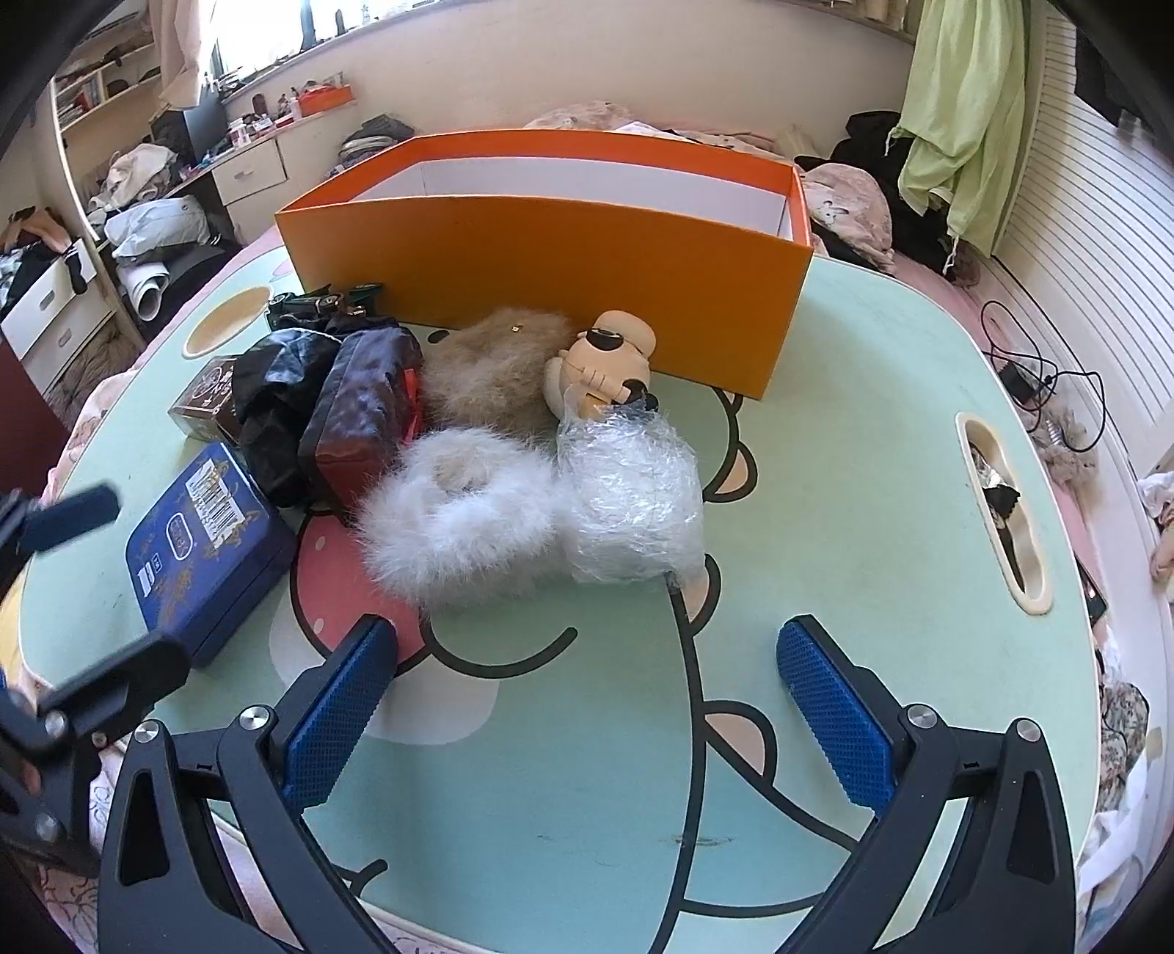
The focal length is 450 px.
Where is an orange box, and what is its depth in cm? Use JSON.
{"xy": [687, 236], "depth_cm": 12.2}
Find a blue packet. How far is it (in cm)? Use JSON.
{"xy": [213, 544], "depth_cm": 10.3}
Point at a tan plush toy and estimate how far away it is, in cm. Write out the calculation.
Location: (605, 362)
Edge pixels: (546, 368), (648, 359)
Apparent size = sqrt((648 - 546)^2 + (368 - 359)^2) = 102 px
Actual size: about 3.1 cm
Depth = focal length * actual size / apparent size = 450 * 3.1 / 102 = 13.7 cm
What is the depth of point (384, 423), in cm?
11.0
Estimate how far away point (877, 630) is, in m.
0.11
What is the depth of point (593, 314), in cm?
16.2
